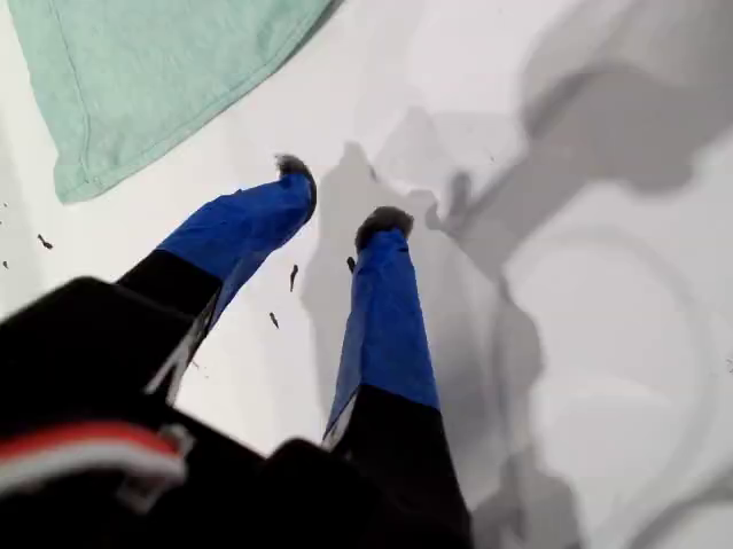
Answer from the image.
pixel <585, 255> depth value = 17 cm.
closer to camera (pixel <603, 135> vs pixel <606, 355>) = Pixel <603, 135>.
viewer distance to pixel <24, 30> = 24 cm.
depth to pixel <72, 249> = 29 cm.
pixel <637, 479> camera range = 19 cm.
pixel <716, 287> distance from lens = 16 cm.
